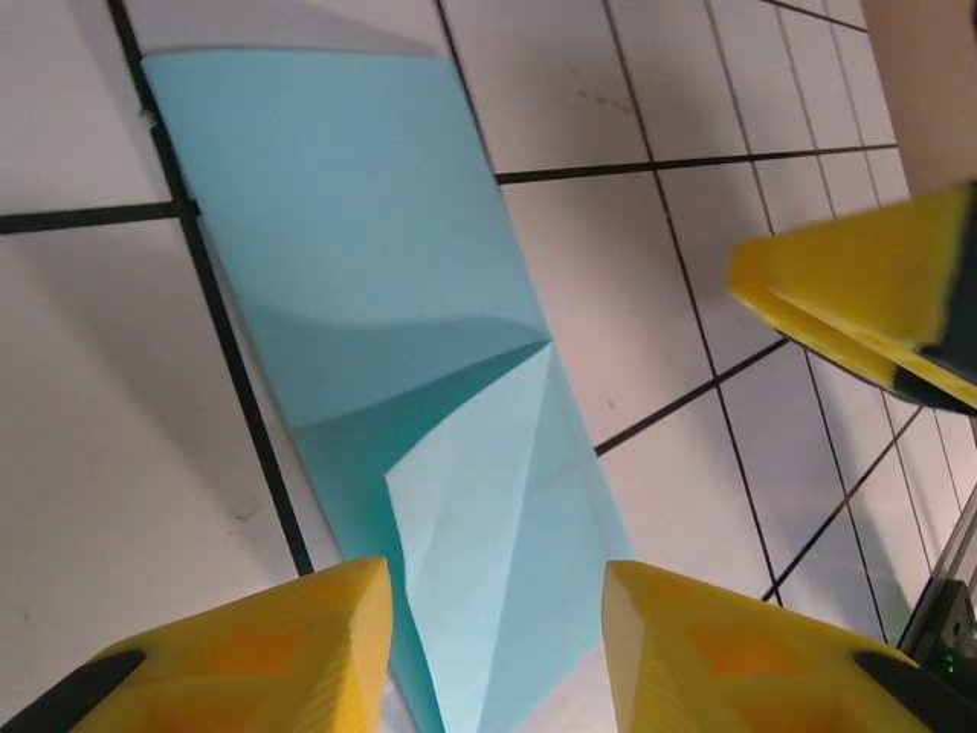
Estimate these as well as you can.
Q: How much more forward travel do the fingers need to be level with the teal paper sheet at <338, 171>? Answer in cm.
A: About 10.3cm.
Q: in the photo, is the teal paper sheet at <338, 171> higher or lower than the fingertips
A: The teal paper sheet at <338, 171> is higher in the photo.
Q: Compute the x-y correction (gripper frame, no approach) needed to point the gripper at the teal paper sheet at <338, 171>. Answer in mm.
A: Move the gripper 43mm left and 48mm up.
